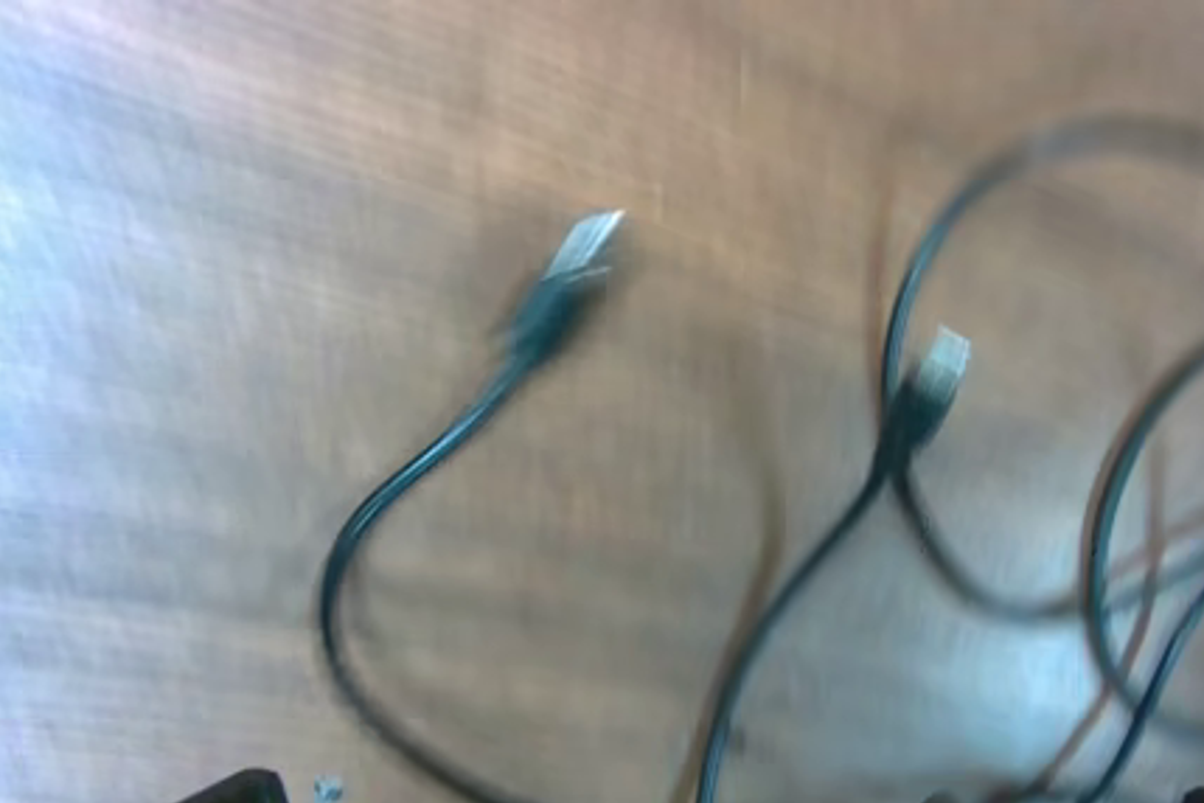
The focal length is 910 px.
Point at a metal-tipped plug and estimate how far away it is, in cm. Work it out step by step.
Position in the image: (568, 284)
Edge pixels: (516, 360), (621, 210)
Size in pixels = √((621 − 516)² + (360 − 210)²) = 183 px
Real size ≈ 3.7 cm
Distance from the camera = focal length × real size / size in pixels = 910 × 3.7 / 183 = 18.4 cm
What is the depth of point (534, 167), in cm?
17.6
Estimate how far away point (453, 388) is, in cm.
17.2
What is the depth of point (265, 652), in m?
0.16
